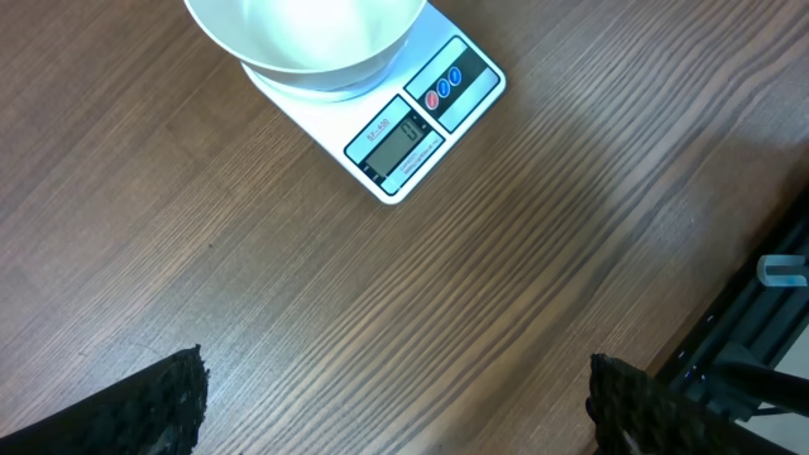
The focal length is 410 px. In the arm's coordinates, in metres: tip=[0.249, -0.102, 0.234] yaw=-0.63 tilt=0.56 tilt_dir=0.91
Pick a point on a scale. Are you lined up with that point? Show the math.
Scale: at (388, 121)
Going straight down, the gripper lands at: (399, 301)
Gap right in the picture ≈ -0.010 m
Gap up in the picture ≈ 0.145 m
Picture right, in the arm's axes = (cos(yaw), sin(yaw)) = (cos(-0.63), sin(-0.63)) = (0.808, -0.589)
Picture up, in the arm's axes = (-sin(yaw), cos(yaw)) = (0.589, 0.808)
Move = gap right · picture right + gap up · picture up = -0.010 · (0.808, -0.589) + 0.145 · (0.589, 0.808) = (0.077, 0.123) m
Goal = tip + move = (0.249, -0.102) + (0.077, 0.123) = (0.326, 0.021) m
Distance to move = √(0.077² + 0.123²) = 0.145 m
Lined up (within 0.02 m)? 0.145 ≥ 0.02, so no
